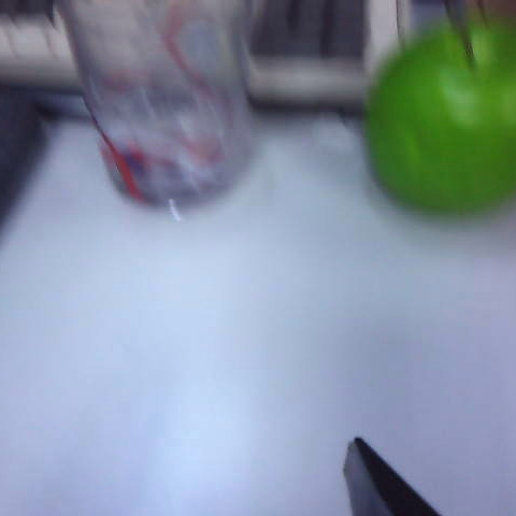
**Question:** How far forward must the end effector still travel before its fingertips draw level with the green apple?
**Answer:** 126mm along the approach axis.

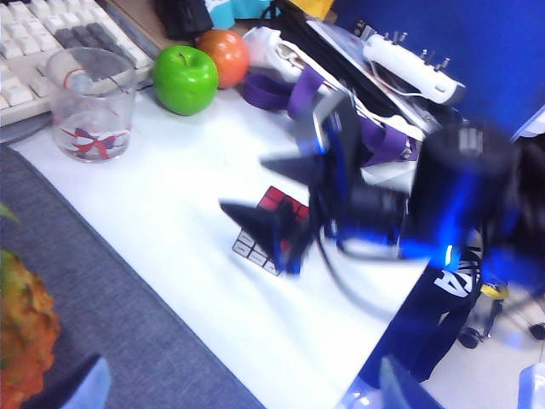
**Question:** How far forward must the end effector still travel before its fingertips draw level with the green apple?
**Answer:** 411mm along the approach axis.

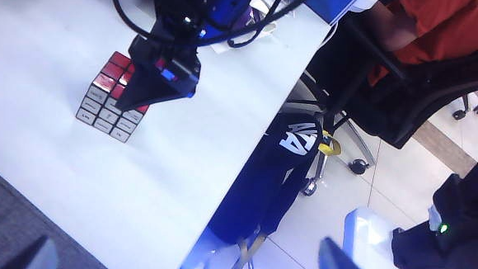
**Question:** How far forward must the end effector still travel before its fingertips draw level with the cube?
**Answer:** 250mm along the approach axis.

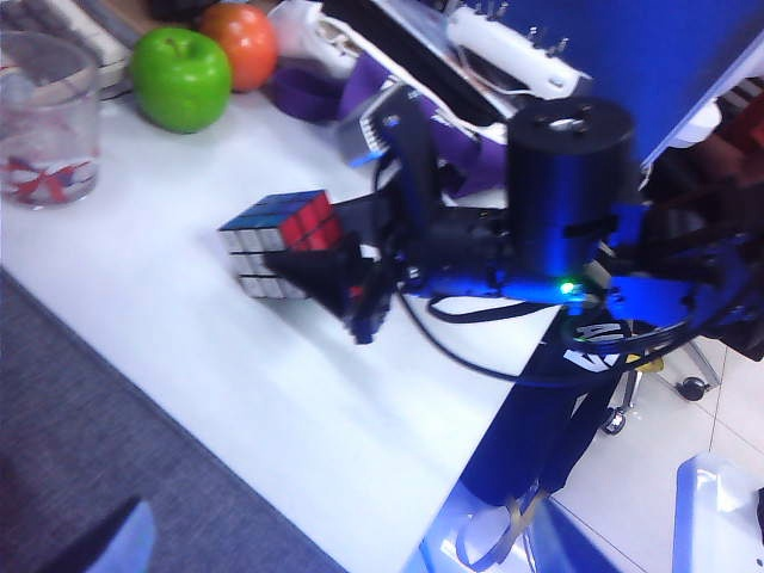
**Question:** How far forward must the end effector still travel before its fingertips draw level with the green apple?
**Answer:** 395mm along the approach axis.

